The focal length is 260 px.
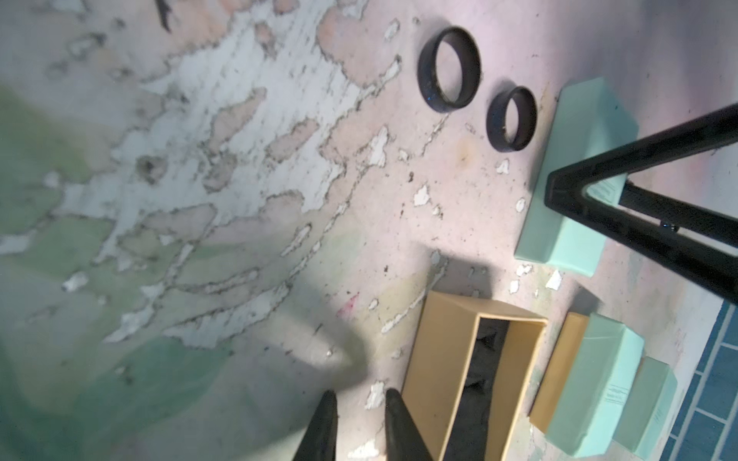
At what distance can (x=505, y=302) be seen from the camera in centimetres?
12.2

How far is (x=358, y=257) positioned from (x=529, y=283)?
0.110 meters

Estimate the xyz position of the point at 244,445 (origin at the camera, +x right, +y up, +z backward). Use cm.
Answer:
(-3.7, -5.9, -8.2)

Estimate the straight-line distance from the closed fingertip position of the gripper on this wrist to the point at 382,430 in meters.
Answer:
0.029

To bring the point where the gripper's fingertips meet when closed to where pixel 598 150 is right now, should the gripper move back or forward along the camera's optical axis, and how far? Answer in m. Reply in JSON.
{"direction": "forward", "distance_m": 0.020}

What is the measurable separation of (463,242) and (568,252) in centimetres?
5.5

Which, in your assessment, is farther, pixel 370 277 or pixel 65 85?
pixel 370 277

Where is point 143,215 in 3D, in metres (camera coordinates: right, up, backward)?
(-0.050, 0.007, -0.060)

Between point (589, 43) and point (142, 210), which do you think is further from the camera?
point (589, 43)

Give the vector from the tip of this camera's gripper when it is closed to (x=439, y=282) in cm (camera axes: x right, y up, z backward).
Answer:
(3.3, 3.6, -1.4)

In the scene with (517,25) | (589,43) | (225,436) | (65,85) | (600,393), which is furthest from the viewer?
(600,393)

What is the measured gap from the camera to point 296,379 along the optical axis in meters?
0.086

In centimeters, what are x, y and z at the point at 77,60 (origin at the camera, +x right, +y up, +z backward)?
(-5.5, 3.4, -5.1)

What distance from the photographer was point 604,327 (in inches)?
6.05

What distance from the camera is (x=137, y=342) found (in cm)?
6.4

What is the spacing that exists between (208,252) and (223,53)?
0.149 feet

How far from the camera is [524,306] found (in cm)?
14.6

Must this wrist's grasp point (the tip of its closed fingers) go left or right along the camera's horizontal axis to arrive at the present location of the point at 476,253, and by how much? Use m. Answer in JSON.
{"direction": "right", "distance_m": 0.052}

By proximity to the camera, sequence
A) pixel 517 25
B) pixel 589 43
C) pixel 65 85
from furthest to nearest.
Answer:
pixel 589 43 > pixel 517 25 > pixel 65 85

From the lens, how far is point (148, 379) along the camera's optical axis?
0.218 ft

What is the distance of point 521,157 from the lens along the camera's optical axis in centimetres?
12.0

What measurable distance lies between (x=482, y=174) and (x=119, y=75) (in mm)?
117

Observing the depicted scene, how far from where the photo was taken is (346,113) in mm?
78

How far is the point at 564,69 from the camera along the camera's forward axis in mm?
122

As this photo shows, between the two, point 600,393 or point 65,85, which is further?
point 600,393

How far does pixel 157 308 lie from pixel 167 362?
0.014 metres

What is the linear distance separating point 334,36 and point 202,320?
8.1 cm
